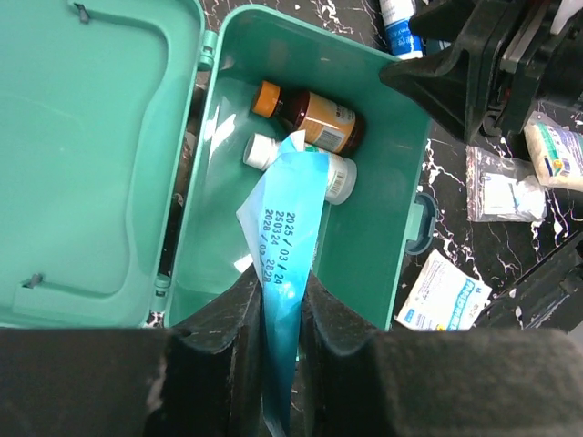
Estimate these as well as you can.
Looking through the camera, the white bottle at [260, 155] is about 30.7 cm away.
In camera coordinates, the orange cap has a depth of 30.6 cm.
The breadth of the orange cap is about 1.9 cm.
